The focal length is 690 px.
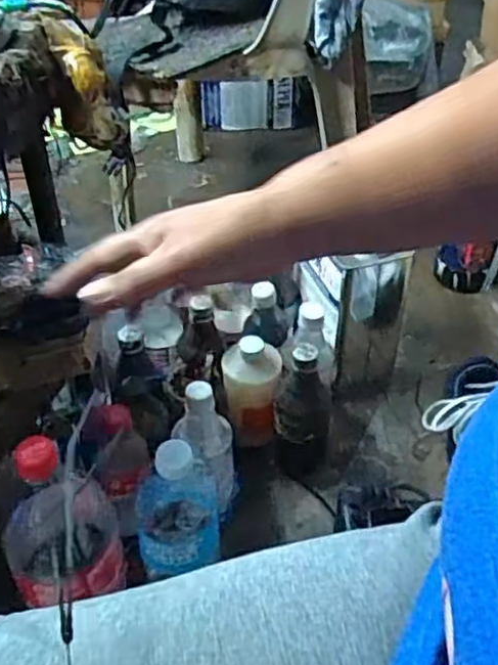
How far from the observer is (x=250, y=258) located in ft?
1.29

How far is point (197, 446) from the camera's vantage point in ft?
2.55

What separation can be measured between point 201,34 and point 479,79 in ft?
2.31

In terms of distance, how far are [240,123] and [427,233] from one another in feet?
4.27

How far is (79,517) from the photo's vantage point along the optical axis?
60.7 centimetres

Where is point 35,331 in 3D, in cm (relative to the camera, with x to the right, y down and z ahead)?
(-17.9, -0.1, 57.5)

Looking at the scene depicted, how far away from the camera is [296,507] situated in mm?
860

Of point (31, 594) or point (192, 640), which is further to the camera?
point (31, 594)

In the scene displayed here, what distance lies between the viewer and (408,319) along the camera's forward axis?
108.3cm

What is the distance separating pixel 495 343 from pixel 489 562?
950 millimetres

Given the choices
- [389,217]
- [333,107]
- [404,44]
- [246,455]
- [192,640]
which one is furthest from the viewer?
[404,44]

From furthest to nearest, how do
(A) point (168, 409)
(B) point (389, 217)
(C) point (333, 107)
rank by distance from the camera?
(C) point (333, 107) > (A) point (168, 409) > (B) point (389, 217)

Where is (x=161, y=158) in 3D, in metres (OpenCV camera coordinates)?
(-0.200, -0.398, 1.526)

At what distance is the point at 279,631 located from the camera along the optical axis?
0.29m

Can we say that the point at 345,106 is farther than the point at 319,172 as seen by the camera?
Yes

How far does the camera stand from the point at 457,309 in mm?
1087

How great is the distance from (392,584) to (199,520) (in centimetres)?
36.2

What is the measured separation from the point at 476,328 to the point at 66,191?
0.90m

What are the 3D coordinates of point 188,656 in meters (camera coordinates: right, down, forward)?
(-0.024, 0.125, 0.285)

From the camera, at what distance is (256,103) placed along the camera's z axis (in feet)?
5.06

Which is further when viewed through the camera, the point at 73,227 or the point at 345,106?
the point at 73,227

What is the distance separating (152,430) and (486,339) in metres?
0.57

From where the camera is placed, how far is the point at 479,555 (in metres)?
0.20
